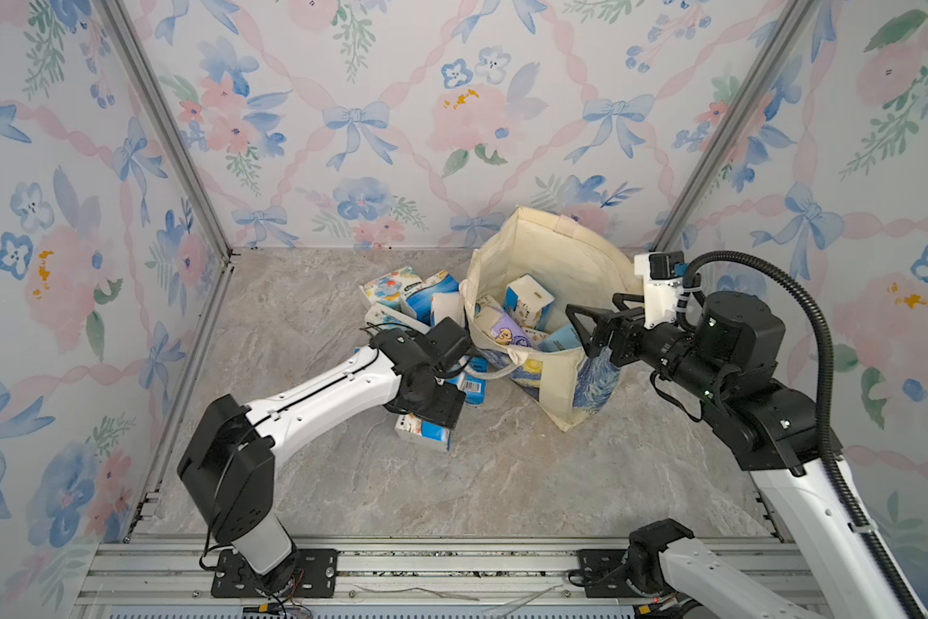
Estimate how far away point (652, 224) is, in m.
1.214
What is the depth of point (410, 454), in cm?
89.2
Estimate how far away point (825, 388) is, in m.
0.397
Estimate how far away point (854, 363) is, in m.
0.707
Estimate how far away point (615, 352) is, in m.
0.569
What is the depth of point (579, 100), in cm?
95.9
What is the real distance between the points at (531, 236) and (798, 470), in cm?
59.6
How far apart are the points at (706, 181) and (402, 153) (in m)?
0.712
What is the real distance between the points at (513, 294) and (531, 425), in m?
0.274
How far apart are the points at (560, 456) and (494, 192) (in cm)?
62.9
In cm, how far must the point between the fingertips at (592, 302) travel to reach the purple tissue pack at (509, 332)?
19.6
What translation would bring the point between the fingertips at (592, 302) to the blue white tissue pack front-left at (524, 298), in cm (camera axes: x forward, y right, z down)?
32.4, -2.0, -0.5
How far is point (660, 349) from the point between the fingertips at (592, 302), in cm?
13.2
